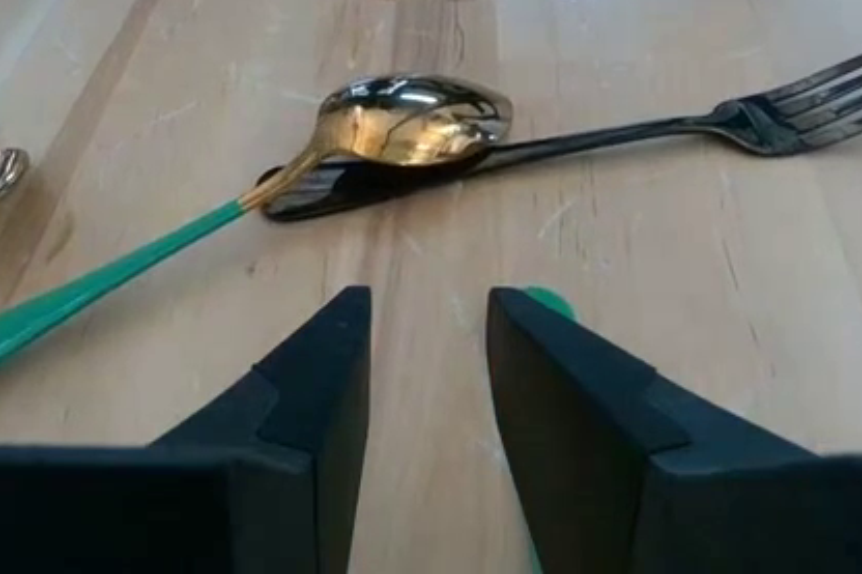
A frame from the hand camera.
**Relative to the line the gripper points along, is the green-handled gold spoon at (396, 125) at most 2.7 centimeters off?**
yes

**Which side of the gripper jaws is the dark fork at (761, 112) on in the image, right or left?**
right

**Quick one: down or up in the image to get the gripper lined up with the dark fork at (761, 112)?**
up

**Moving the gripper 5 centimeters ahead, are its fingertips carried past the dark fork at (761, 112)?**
no

